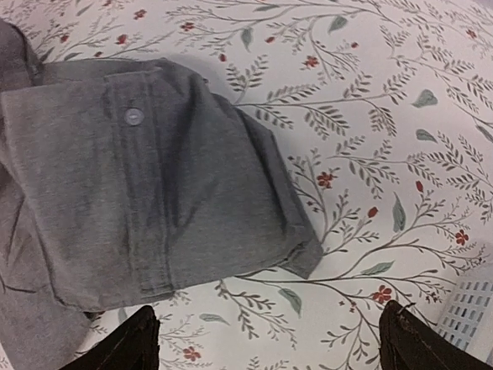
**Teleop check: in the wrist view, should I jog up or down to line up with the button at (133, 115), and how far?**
Up: 0.048 m.

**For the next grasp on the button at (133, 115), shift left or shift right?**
Left.

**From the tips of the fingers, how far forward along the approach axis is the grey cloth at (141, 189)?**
0.099 m.

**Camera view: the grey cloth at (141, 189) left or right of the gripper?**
Left.

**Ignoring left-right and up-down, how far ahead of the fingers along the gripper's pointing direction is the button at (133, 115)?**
0.116 m.

